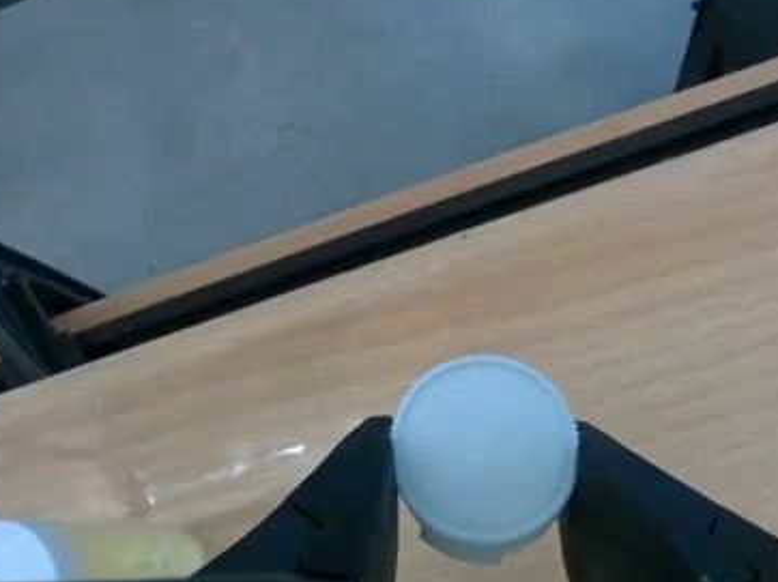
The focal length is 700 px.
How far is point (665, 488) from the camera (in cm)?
8.2
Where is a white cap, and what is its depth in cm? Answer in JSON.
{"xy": [484, 432], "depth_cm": 9.5}
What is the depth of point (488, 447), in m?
0.10
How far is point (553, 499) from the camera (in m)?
0.09
